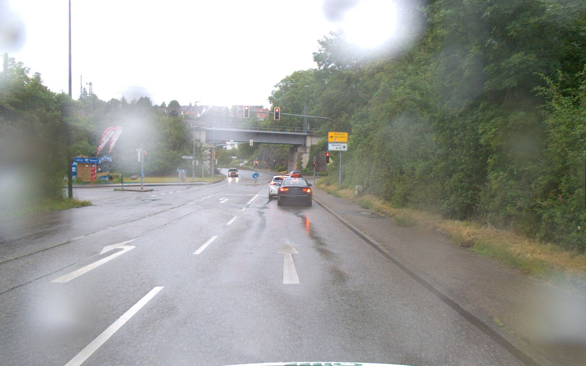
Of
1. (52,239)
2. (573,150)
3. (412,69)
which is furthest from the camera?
(412,69)

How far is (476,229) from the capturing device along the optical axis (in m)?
12.6

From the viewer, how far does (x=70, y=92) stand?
2399 cm

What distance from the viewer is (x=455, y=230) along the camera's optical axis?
13.1m

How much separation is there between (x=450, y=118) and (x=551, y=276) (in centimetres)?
877

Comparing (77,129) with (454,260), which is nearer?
(454,260)

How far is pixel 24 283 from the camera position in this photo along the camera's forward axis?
700cm

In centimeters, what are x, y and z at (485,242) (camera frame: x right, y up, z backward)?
(422, -134, -1108)

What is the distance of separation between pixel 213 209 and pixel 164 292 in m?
15.3

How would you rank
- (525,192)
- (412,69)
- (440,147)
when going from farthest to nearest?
(412,69) → (440,147) → (525,192)

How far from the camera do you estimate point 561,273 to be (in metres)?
7.60

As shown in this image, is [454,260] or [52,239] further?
[52,239]

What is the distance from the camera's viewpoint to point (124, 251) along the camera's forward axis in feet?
32.8

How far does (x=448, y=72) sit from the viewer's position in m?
15.1

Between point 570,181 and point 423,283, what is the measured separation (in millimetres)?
4340

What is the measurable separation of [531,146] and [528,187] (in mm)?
990

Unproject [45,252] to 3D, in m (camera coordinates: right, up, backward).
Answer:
(-4.99, -1.36, -9.73)

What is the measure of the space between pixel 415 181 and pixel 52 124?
15.1 metres

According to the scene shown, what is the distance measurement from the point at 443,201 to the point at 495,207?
12.9 ft

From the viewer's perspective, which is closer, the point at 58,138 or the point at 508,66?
the point at 508,66

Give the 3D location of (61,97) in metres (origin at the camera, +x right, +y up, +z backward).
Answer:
(-10.61, 3.53, -22.15)

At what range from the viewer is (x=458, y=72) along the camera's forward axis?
14290 millimetres

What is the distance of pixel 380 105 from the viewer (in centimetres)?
2921
